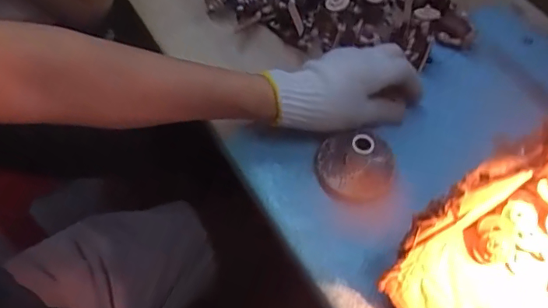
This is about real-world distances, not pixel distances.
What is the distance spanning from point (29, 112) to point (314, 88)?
9.83 inches

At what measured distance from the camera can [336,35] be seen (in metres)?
0.54

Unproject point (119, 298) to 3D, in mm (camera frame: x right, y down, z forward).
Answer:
(-187, 175, 559)

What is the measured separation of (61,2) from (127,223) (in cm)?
29.3

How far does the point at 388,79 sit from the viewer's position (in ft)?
1.53

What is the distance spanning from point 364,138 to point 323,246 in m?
0.11

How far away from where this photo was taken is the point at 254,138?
493 millimetres

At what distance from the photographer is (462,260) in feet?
1.34

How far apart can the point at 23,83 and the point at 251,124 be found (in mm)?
220

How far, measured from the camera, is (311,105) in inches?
17.47

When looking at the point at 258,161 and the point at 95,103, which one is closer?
the point at 95,103

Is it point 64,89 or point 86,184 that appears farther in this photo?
point 86,184

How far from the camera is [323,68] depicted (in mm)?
456

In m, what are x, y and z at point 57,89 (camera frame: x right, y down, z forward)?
(-0.179, -0.053, 0.383)

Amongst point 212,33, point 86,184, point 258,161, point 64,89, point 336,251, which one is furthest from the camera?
point 86,184

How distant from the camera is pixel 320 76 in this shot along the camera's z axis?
0.45 metres

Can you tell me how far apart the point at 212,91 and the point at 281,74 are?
2.99 inches

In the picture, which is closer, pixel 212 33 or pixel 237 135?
pixel 237 135

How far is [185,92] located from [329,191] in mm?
170

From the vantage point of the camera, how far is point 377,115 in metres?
0.48

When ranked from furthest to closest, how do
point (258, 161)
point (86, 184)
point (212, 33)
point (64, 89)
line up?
point (86, 184) > point (212, 33) > point (258, 161) > point (64, 89)

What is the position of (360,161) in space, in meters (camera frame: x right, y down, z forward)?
(0.087, 0.007, 0.461)

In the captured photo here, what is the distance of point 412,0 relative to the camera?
1.852 ft
